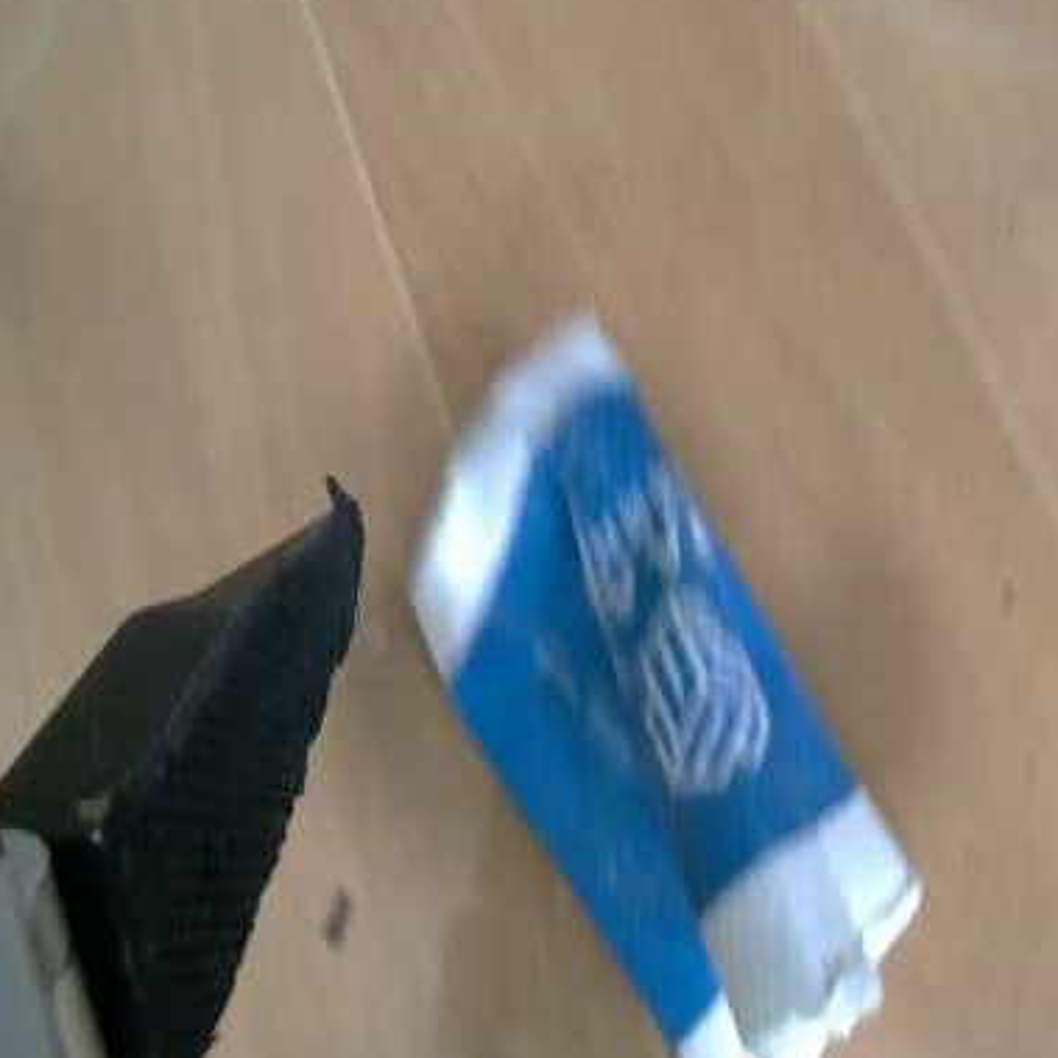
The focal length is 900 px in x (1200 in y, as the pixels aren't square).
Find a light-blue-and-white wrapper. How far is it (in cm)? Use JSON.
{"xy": [626, 690], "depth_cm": 19.8}
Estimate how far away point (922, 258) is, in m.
0.271
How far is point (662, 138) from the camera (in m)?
0.275
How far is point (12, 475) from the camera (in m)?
0.242
